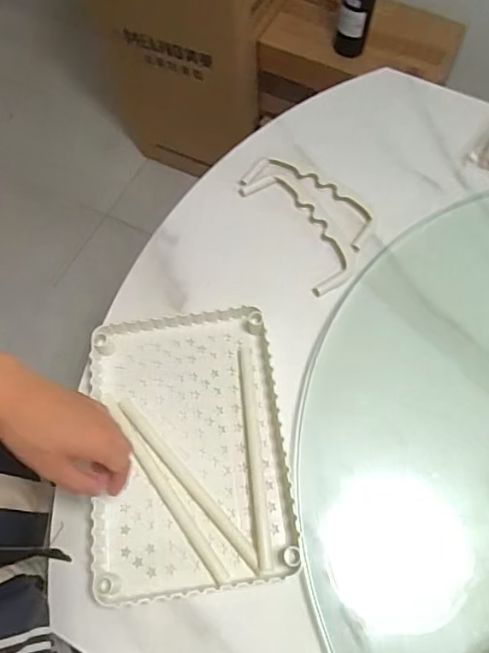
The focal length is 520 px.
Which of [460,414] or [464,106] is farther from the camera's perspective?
[464,106]

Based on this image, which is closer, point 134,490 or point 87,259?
point 134,490

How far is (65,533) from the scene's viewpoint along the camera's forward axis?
546 millimetres

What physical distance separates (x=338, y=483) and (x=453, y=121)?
20.83 inches

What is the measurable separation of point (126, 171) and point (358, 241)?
124.0 cm

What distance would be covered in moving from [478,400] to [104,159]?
4.992 feet

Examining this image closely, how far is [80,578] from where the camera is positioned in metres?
0.521

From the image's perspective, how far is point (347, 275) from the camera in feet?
2.105

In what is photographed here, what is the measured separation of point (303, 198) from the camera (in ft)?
2.269

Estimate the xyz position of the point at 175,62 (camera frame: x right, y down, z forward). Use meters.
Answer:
(-0.171, -0.659, 1.291)

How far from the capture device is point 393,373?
1.959 ft

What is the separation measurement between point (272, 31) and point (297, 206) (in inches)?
29.11

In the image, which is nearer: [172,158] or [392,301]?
[392,301]

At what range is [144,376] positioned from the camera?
1.975 ft

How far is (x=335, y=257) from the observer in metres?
0.655

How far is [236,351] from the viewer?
23.99 inches

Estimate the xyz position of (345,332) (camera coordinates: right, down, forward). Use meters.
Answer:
(0.121, 0.007, 0.621)

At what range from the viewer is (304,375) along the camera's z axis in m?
0.601

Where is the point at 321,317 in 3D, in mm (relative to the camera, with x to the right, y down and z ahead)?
(93, -11, 628)

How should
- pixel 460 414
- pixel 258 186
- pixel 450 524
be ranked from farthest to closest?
1. pixel 258 186
2. pixel 460 414
3. pixel 450 524

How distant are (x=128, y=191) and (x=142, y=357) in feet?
3.944

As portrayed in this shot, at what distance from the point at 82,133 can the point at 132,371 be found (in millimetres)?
1436

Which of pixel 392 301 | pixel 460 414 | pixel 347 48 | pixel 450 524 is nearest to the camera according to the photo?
pixel 450 524
